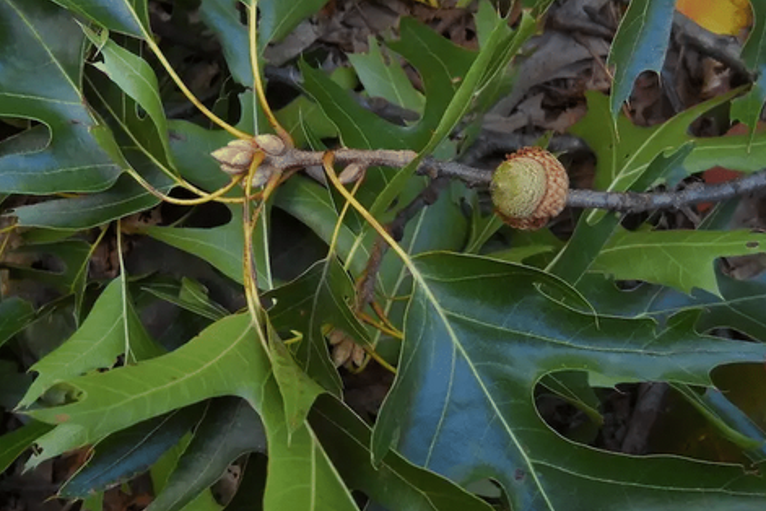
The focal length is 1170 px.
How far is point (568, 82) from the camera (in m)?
0.297
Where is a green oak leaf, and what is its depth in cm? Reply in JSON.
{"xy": [765, 301], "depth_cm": 24.6}
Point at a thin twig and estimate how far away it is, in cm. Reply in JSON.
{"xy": [722, 189], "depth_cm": 22.8}
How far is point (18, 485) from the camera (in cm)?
28.6
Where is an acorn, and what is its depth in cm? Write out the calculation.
Pixel: (529, 189)
Edges: (508, 225), (548, 153)
Apparent span = sqrt((548 - 508)**2 + (225 - 153)**2) = 82 px
Physical span ~ 1.4 cm
Distance from the camera = focal length * physical span / apparent span = 1170 * 1.4 / 82 = 20.0 cm
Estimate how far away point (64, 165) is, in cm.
22.6
